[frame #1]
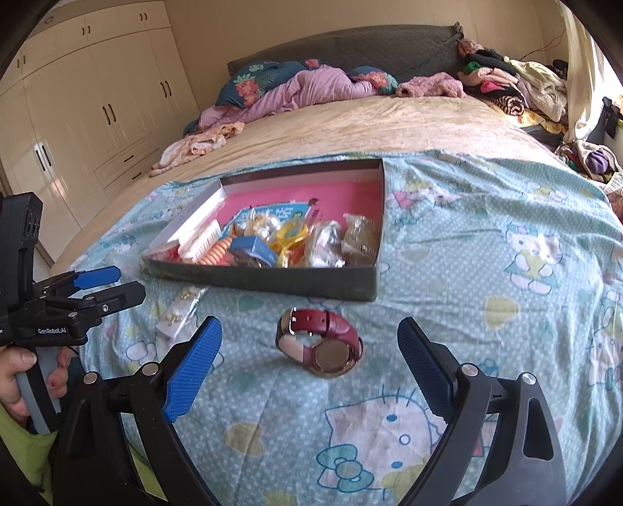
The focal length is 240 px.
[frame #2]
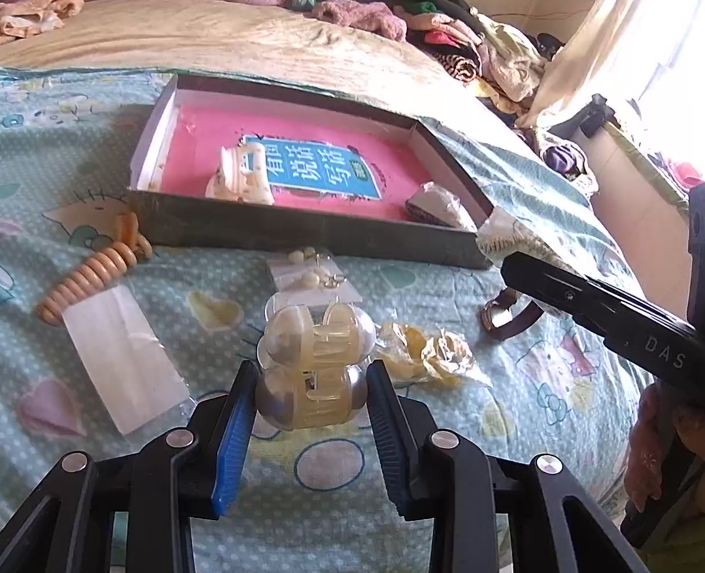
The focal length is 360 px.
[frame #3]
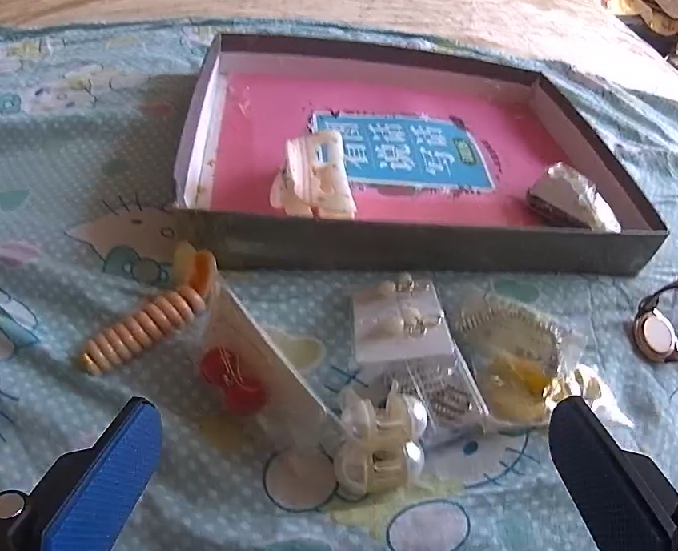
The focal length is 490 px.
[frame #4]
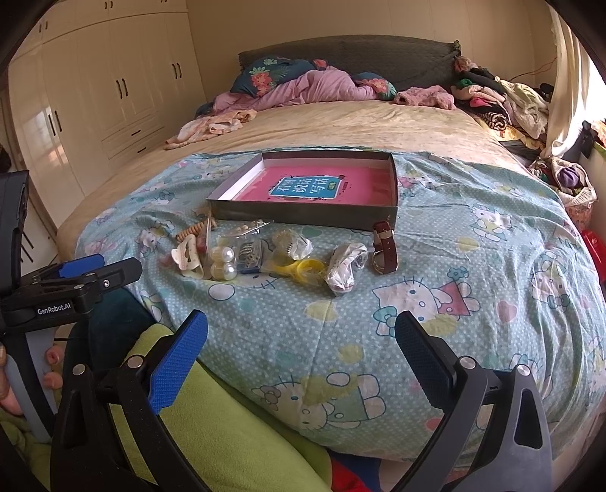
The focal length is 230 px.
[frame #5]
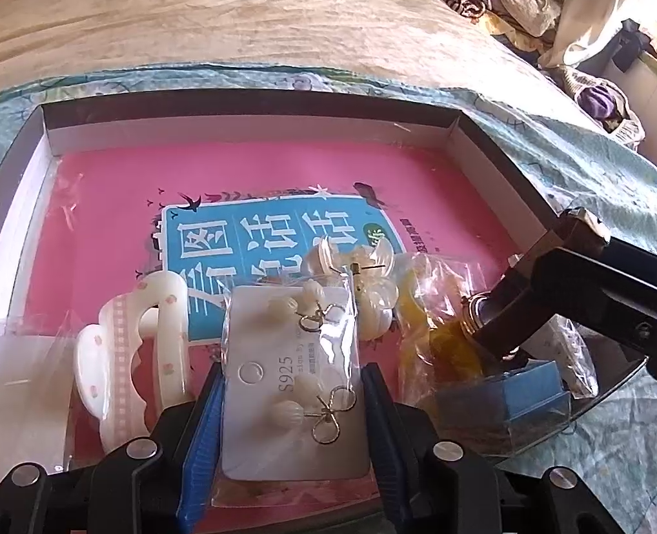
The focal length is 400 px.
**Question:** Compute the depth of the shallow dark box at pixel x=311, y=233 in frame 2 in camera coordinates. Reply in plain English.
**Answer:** In camera coordinates, the shallow dark box at pixel x=311, y=233 in frame 2 has a depth of 221 millimetres.

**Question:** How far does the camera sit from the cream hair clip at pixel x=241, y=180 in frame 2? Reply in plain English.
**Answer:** Along the camera's viewing axis, the cream hair clip at pixel x=241, y=180 in frame 2 is 221 millimetres out.

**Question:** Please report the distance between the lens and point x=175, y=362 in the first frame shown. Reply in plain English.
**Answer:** The z-distance from the camera to point x=175, y=362 in the first frame shown is 73 millimetres.

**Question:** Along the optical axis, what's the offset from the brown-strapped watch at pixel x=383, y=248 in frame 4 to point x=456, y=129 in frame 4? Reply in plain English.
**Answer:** The depth of point x=456, y=129 in frame 4 exceeds that of the brown-strapped watch at pixel x=383, y=248 in frame 4 by 492 millimetres.

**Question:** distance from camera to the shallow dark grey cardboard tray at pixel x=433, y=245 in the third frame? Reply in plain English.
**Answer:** The distance between the lens and the shallow dark grey cardboard tray at pixel x=433, y=245 in the third frame is 250 millimetres.

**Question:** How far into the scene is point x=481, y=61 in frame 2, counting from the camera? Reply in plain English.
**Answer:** In camera coordinates, point x=481, y=61 in frame 2 has a depth of 1497 millimetres.

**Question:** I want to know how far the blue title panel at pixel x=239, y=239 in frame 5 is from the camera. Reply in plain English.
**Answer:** The camera's distance to the blue title panel at pixel x=239, y=239 in frame 5 comes out to 188 millimetres.

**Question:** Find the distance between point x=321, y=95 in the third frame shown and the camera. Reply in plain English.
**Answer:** Point x=321, y=95 in the third frame shown has a depth from the camera of 379 millimetres.

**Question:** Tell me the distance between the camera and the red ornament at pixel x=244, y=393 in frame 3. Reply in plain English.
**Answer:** The camera is separated from the red ornament at pixel x=244, y=393 in frame 3 by 193 millimetres.

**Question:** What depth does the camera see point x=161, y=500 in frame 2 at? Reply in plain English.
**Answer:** By my estimate, point x=161, y=500 in frame 2 is 52 millimetres from the camera.

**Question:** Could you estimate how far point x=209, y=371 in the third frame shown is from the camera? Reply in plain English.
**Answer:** The camera sees point x=209, y=371 in the third frame shown at a depth of 200 millimetres.

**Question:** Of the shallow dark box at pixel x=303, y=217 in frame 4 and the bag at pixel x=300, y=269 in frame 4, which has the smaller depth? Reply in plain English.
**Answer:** Of the shallow dark box at pixel x=303, y=217 in frame 4 and the bag at pixel x=300, y=269 in frame 4, nearest the camera position is the bag.

